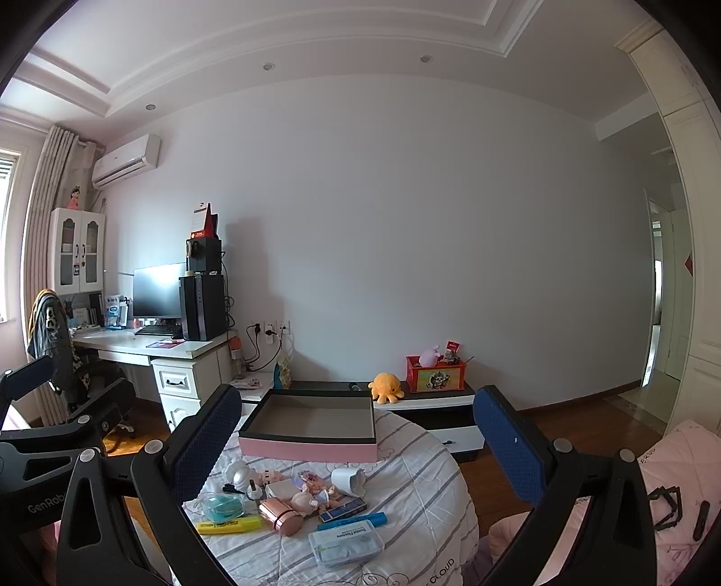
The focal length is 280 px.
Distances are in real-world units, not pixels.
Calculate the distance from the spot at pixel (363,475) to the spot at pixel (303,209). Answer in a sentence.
The straight-line distance between the spot at pixel (363,475) and the spot at pixel (303,209) is 1.57 meters.

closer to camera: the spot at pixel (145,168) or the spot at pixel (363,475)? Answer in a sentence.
The spot at pixel (145,168) and the spot at pixel (363,475) differ in depth, and the closer of them is the spot at pixel (363,475).

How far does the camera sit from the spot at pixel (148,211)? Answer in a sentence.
The spot at pixel (148,211) is at a depth of 1.66 meters.

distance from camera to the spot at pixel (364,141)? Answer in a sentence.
The camera is separated from the spot at pixel (364,141) by 1.60 meters.

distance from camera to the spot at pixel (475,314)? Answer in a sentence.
Looking through the camera, the spot at pixel (475,314) is about 1.69 meters away.

